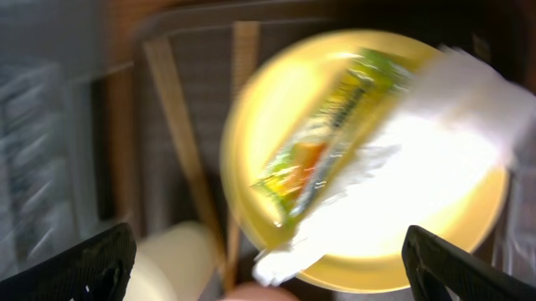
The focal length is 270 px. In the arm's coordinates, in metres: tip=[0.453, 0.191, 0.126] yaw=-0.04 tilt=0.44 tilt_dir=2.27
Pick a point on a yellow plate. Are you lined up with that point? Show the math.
Yellow plate: pixel (281, 91)
Where the gripper would land: (311, 181)
Error right in the image ≈ -0.027 m
Error up in the image ≈ 0.066 m
Image right, in the arm's axes = (cos(yaw), sin(yaw)) = (cos(-0.04), sin(-0.04)) = (0.999, -0.040)
Image up, in the arm's axes = (-sin(yaw), cos(yaw)) = (0.040, 0.999)
Move = error right × image right + error up × image up = -0.027 × (0.999, -0.040) + 0.066 × (0.040, 0.999) = (-0.024, 0.067) m
Goal = tip + move = (0.453, 0.191) + (-0.024, 0.067) = (0.429, 0.258) m
Distance to move = √((-0.024)² + 0.067²) = 0.071 m
Lined up (within 0.02 m)? 0.071 ≥ 0.02, so no
